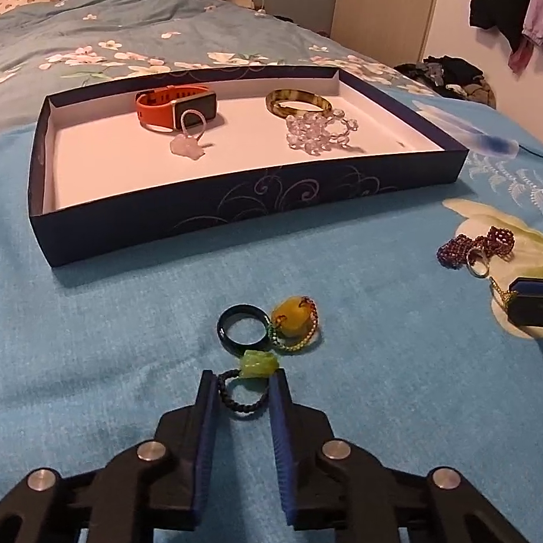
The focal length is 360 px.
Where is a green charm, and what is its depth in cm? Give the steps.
Position in the image: (254, 362)
Edge pixels: (239, 364), (278, 364)
Apparent size = 278 - 239 = 39 px
Actual size: about 1.4 cm
Depth = focal length * actual size / apparent size = 360 * 1.4 / 39 = 12.9 cm
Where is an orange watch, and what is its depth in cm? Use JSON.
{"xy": [160, 107], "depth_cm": 24.2}
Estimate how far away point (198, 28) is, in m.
0.982
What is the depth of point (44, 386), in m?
0.123
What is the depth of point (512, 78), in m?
1.104
